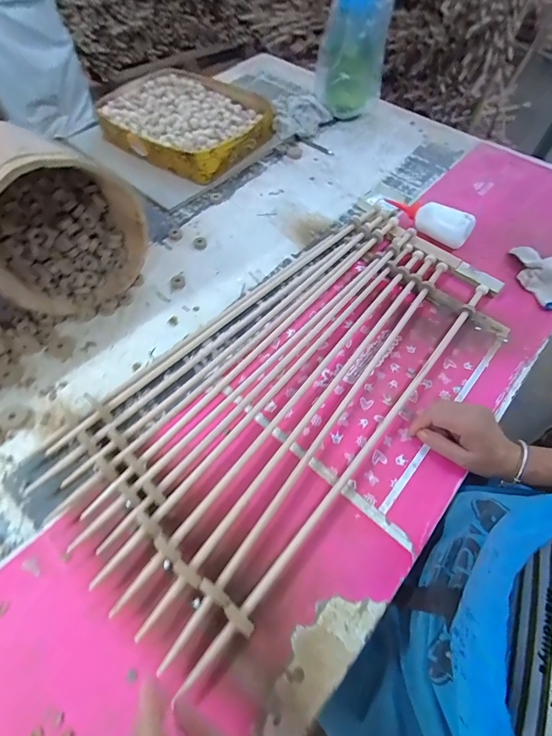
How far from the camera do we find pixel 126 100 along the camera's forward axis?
847 mm

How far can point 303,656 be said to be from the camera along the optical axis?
1.193 feet

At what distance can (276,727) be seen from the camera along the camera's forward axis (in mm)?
339

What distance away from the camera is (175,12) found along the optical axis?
200.0 centimetres

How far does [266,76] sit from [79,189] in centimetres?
75.3

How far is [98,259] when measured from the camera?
60.7 cm

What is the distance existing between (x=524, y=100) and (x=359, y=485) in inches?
79.56

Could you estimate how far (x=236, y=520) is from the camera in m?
0.440

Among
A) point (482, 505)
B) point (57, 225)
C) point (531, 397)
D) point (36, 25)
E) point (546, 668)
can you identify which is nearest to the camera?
point (546, 668)

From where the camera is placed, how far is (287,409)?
509mm

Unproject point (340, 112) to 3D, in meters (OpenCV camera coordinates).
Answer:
(0.161, -0.640, 0.888)

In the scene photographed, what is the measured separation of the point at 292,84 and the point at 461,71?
1.916 ft

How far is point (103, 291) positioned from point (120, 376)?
171 millimetres

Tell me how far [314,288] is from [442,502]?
39.2 centimetres

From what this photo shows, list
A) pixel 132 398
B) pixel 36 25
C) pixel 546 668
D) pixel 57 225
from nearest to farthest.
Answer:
pixel 546 668 → pixel 132 398 → pixel 57 225 → pixel 36 25

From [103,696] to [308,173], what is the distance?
0.928 meters

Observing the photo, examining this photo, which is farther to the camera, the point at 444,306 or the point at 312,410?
the point at 444,306

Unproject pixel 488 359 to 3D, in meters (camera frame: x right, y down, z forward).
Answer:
(0.333, -0.013, 0.555)

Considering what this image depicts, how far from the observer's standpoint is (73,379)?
530 millimetres

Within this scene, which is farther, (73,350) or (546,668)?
(73,350)

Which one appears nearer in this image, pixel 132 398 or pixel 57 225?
pixel 132 398

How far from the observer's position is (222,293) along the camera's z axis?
62.4cm

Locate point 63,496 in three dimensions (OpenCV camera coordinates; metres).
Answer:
(-0.265, 0.160, 0.442)
